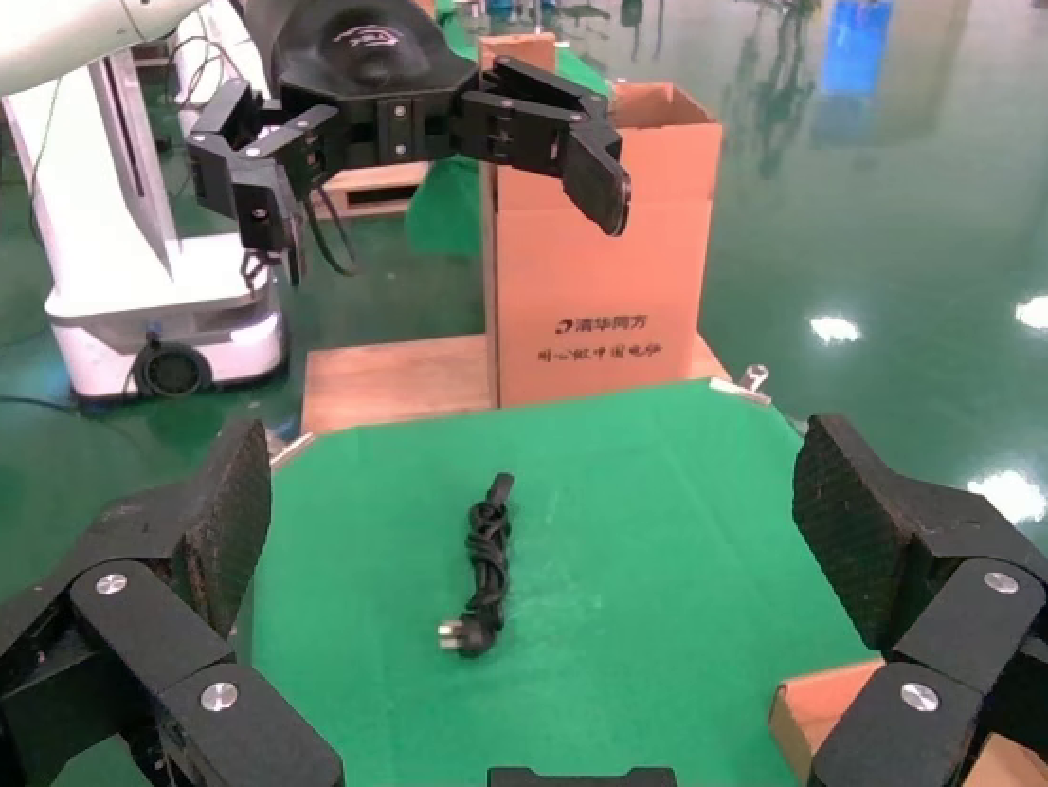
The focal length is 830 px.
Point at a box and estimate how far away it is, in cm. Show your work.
Location: (594, 296)
Opposite edges: (487, 248), (707, 238)
Span in the image = sqrt((707 - 487)^2 + (248 - 238)^2) = 220 px
True span ≈ 42.6 cm
Depth = focal length * true span / span in the image = 830 * 42.6 / 220 = 160.7 cm
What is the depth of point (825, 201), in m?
3.00
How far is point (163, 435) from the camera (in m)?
2.22
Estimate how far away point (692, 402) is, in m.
1.00
